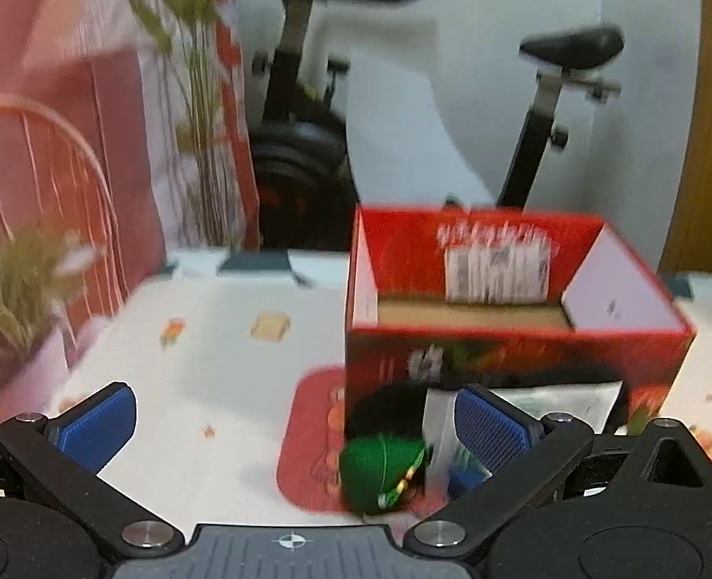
In this image, is the point at x=356, y=338 over 80 centimeters away from the camera? Return a boolean.

false

Assess if the green soft toy at x=380, y=473 is at a larger distance from the camera than the red placemat at x=310, y=452. Return a boolean.

false

Farther one, the open red cardboard box at x=514, y=354 or the table at x=224, y=373?

the table

